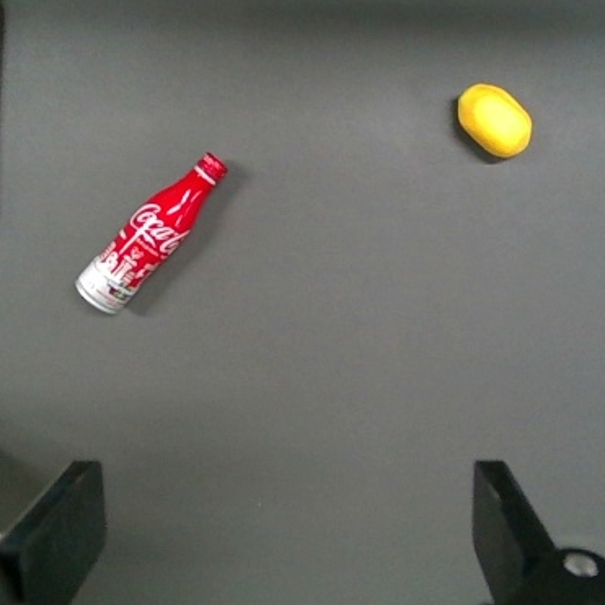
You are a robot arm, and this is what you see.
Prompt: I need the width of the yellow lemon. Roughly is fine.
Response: 0.05 m

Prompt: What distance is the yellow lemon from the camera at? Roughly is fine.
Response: 0.60 m

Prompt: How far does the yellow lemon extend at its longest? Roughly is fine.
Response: 0.08 m

